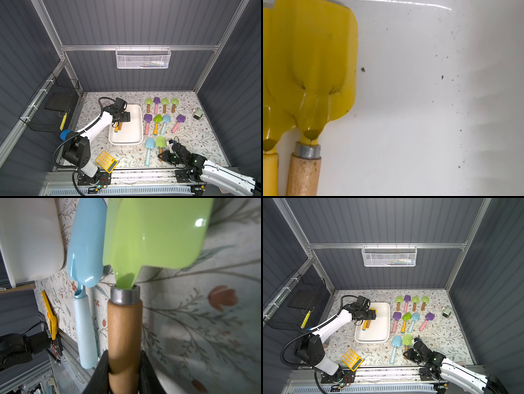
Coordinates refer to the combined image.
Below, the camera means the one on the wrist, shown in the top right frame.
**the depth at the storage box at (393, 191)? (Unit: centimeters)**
Approximately 20.9 centimeters.

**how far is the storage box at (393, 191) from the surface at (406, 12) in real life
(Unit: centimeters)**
Estimated: 14.2 centimeters.

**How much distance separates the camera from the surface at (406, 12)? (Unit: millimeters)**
233 millimeters from the camera.

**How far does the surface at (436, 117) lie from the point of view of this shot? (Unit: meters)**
I'd say 0.230 meters.

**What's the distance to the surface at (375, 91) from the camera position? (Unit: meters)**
I'd estimate 0.216 meters.

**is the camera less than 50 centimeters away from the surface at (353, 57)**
yes

